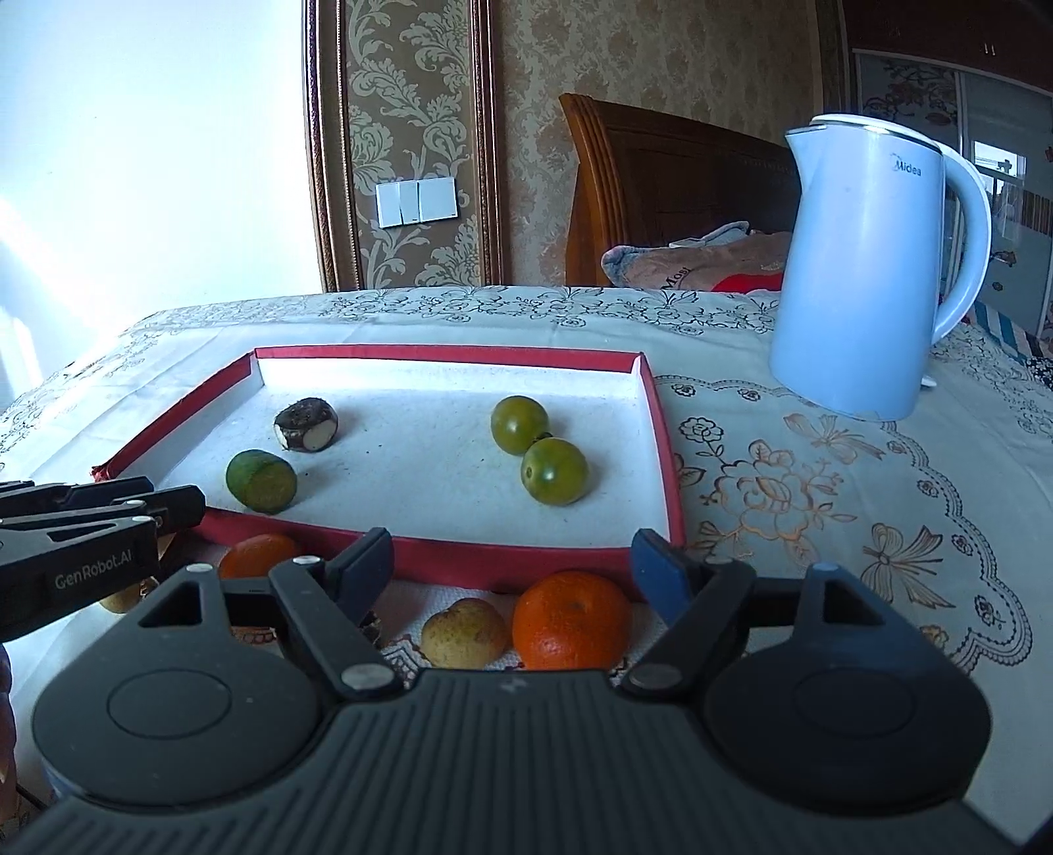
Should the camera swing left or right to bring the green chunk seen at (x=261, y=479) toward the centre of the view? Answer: Left
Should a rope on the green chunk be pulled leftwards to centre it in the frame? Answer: No
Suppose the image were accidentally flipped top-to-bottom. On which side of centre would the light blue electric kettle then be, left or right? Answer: Right
